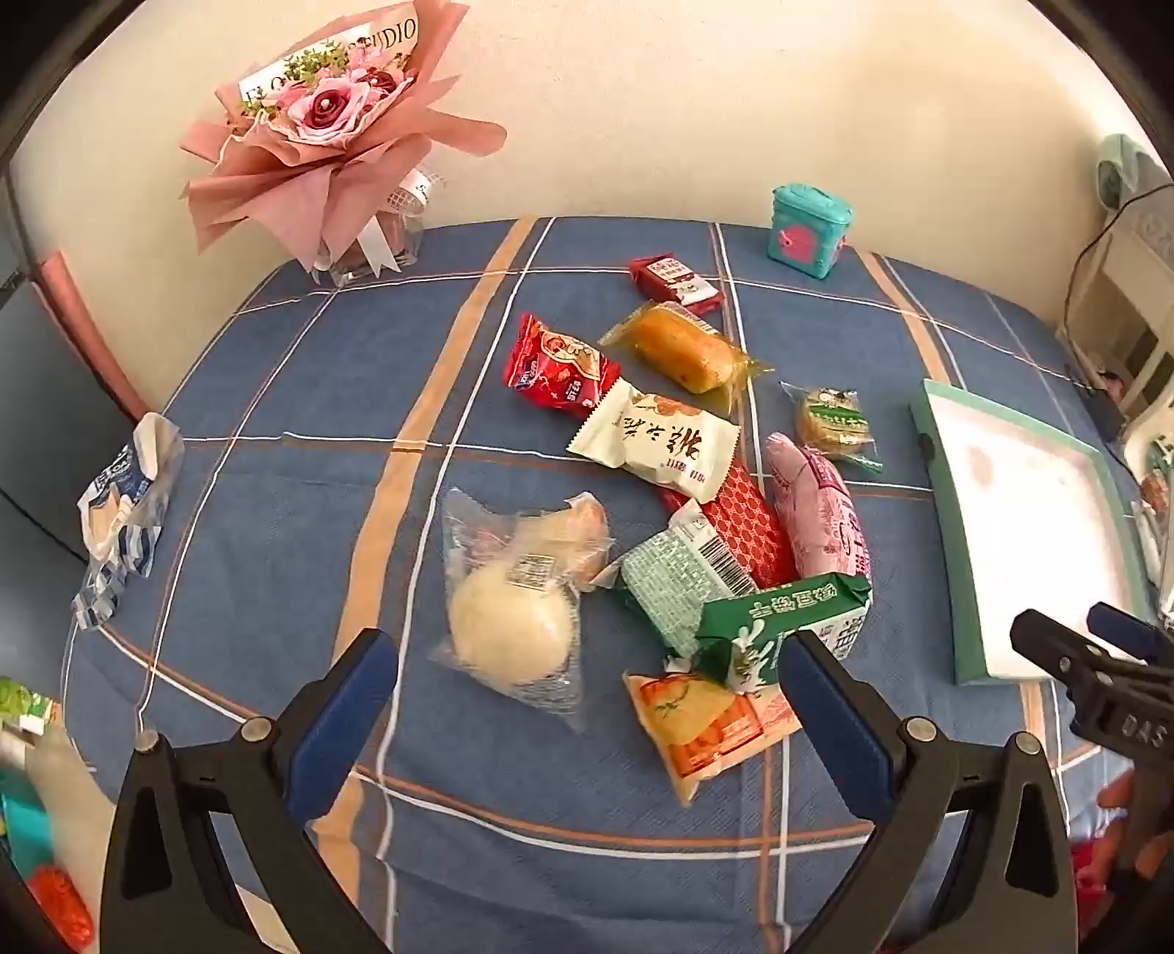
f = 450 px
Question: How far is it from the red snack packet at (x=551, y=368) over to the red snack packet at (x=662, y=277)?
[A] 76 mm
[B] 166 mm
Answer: B

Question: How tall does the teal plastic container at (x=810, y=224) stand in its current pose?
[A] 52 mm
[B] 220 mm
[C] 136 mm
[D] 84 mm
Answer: D

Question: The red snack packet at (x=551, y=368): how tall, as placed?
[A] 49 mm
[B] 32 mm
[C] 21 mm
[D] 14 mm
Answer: A

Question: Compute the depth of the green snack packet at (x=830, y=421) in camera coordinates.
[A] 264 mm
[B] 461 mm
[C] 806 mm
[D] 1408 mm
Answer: A

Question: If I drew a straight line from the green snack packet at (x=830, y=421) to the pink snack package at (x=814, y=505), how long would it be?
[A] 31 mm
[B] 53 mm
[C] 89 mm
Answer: C

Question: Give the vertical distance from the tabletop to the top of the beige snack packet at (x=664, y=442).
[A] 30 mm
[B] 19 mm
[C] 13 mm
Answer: A

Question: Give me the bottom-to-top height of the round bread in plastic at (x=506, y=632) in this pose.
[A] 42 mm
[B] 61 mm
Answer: B

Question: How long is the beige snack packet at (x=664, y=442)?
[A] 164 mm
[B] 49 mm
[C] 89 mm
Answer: C

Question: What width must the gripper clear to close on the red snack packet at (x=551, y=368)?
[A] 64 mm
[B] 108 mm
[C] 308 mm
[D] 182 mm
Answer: A

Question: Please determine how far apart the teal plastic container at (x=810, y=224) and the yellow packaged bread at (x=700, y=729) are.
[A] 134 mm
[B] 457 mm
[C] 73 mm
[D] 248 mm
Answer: B

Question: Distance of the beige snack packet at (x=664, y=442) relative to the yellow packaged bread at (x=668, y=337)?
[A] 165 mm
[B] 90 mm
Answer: B

